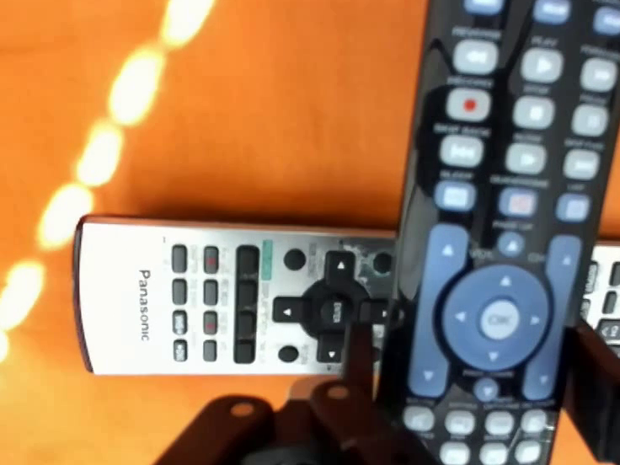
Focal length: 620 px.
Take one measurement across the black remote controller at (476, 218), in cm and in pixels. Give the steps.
True span ≈ 4.6 cm
Edges: (403, 208), (596, 235)
Span in the image = sqrt((596 - 403)^2 + (235 - 208)^2) = 195 px
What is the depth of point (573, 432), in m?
0.248
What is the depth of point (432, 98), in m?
0.133
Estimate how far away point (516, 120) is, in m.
0.135
